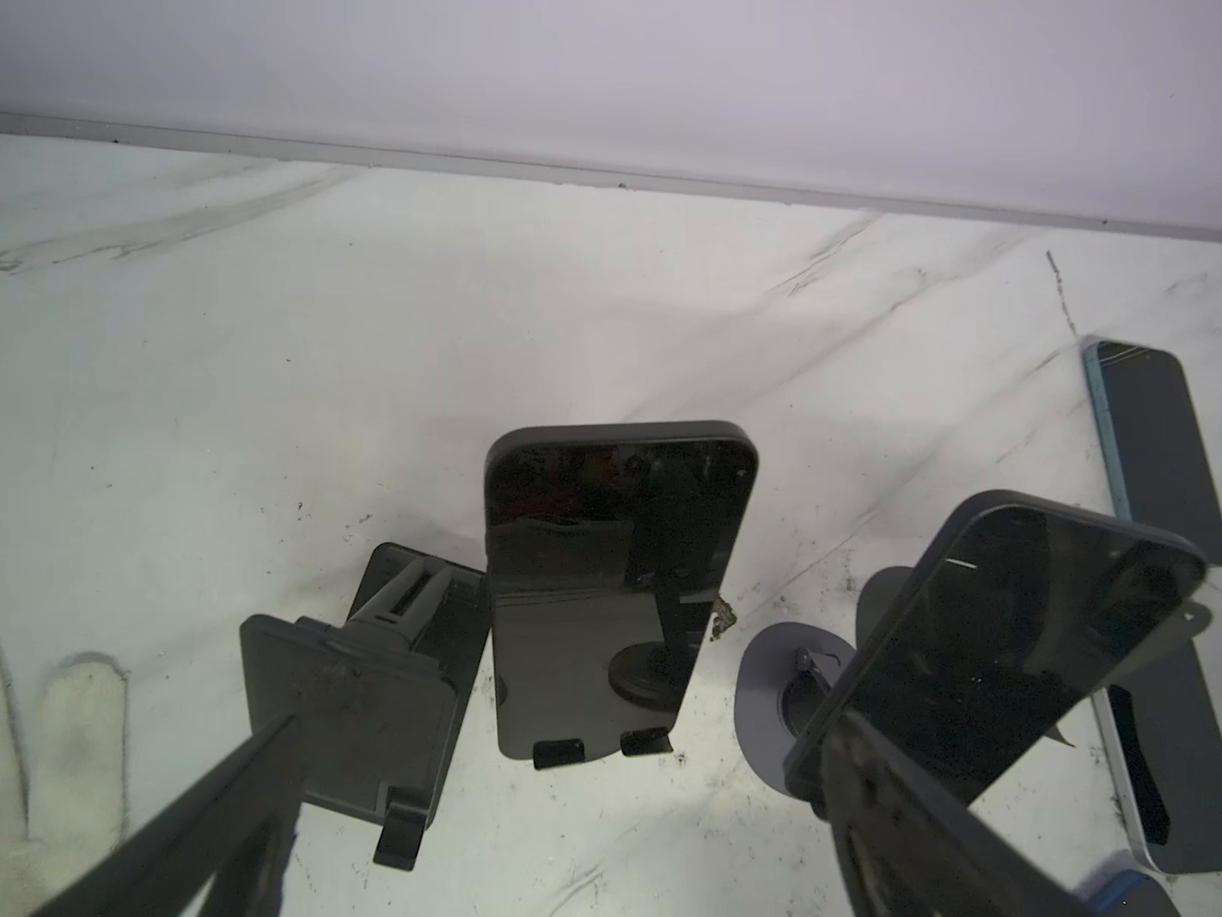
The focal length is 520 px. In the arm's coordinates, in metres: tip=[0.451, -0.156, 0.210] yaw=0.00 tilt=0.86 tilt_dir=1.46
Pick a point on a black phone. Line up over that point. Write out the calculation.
Black phone: pixel (1039, 587)
Spot straight below the gripper: (538, 710)
Gap right in the picture ≈ 0.146 m
Gap up in the picture ≈ 0.034 m
Picture right, in the arm's axes = (cos(yaw), sin(yaw)) = (cos(0.00), sin(0.00)) = (1.000, 0.000)
Picture up, in the arm's axes = (-sin(yaw), cos(yaw)) = (0.000, 1.000)
Move = gap right · picture right + gap up · picture up = 0.146 · (1.000, 0.000) + 0.034 · (0.000, 1.000) = (0.146, 0.034) m
Goal = tip + move = (0.451, -0.156) + (0.146, 0.034) = (0.597, -0.122) m
Length of the move = √(0.146² + 0.034²) = 0.150 m
Lined up before moving (within 0.02 m)? 0.150 ≥ 0.02, so no
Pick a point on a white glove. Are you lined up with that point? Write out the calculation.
White glove: pixel (11, 854)
Spot straight below the gripper: (538, 710)
Gap right in the picture ≈ -0.214 m
Gap up in the picture ≈ -0.054 m
Picture right, in the arm's axes = (cos(yaw), sin(yaw)) = (cos(0.00), sin(0.00)) = (1.000, 0.000)
Picture up, in the arm's axes = (-sin(yaw), cos(yaw)) = (0.000, 1.000)
Move = gap right · picture right + gap up · picture up = -0.214 · (1.000, 0.000) + (-0.054) · (0.000, 1.000) = (-0.214, -0.054) m
Goal = tip + move = (0.451, -0.156) + (-0.214, -0.054) = (0.237, -0.210) m
Length of the move = √((-0.214)² + (-0.054)²) = 0.221 m
Lined up (within 0.02 m)? 0.221 ≥ 0.02, so no
